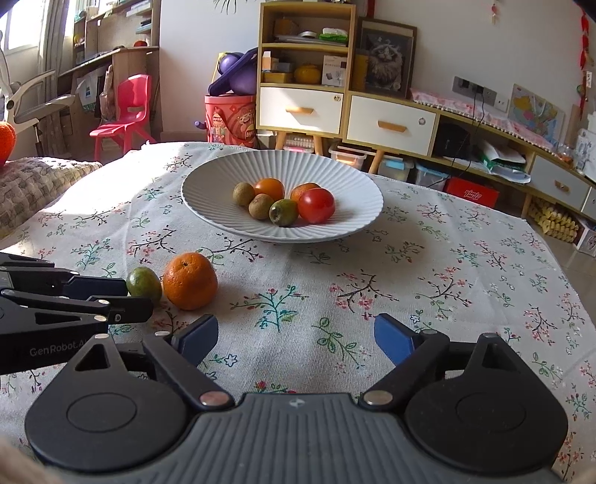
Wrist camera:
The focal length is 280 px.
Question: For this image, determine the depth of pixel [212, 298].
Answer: 7.6 inches.

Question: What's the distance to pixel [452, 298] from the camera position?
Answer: 8.7 inches.

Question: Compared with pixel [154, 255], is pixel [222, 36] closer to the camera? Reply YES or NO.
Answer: NO.

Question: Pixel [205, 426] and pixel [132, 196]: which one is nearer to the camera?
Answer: Pixel [205, 426].

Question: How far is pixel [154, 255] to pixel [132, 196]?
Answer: 5.9 inches.

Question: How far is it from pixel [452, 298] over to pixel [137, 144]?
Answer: 60.5 inches.

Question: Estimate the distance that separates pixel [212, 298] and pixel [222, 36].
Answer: 61.5 inches.

